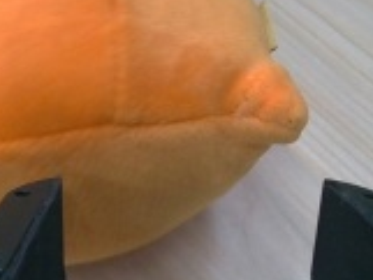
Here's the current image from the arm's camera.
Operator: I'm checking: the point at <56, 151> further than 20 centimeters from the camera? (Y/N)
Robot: N.
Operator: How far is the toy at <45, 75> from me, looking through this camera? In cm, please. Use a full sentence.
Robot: The distance from the camera to the toy at <45, 75> is 11 centimeters.
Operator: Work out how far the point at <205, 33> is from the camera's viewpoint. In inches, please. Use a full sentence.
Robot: Looking through the camera, the point at <205, 33> is about 5 inches away.
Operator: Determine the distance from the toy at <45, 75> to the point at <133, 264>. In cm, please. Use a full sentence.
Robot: A straight line from the toy at <45, 75> to the point at <133, 264> would be 8 centimeters long.
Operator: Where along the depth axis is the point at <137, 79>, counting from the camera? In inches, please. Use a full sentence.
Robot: The point at <137, 79> sits 5 inches from the camera.
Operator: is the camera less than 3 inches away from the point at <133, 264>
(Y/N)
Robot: N.
